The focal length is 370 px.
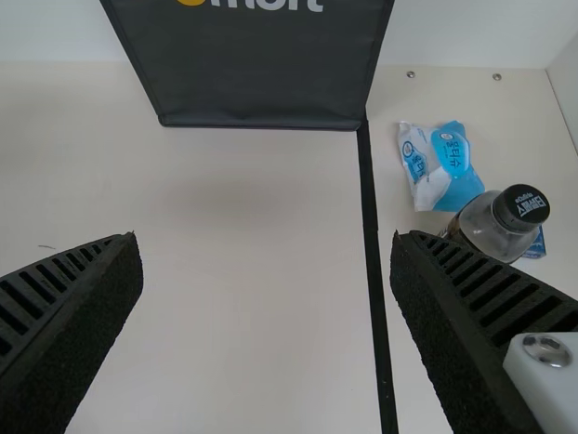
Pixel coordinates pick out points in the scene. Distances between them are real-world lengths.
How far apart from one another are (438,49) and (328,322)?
0.450 m

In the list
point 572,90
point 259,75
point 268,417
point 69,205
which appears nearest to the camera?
point 268,417

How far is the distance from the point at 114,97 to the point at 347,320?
1.545 ft

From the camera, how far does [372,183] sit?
498 mm

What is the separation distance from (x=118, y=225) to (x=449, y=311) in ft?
1.532

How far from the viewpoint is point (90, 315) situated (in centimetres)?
8.4

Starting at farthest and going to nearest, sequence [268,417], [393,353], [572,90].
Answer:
[572,90] → [393,353] → [268,417]

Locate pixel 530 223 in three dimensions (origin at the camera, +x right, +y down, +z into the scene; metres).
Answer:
(0.197, 0.005, 0.294)

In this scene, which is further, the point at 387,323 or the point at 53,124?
the point at 53,124

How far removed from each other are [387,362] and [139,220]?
34.7cm

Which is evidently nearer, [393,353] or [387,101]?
[393,353]

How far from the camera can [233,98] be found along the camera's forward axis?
1.600ft

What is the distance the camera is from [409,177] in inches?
19.40

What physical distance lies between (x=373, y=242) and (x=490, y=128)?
0.874ft

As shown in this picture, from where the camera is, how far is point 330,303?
0.429 m

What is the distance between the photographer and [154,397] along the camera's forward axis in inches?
15.18

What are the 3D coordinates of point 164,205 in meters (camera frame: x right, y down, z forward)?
(-0.164, -0.015, 0.481)

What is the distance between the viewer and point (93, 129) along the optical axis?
1.744 ft

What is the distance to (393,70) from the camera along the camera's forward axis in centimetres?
58.7

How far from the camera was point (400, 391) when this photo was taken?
390 millimetres

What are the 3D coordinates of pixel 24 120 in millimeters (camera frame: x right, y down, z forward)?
(-391, -143, 538)

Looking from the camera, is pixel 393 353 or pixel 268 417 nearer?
pixel 268 417

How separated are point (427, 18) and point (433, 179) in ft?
0.824
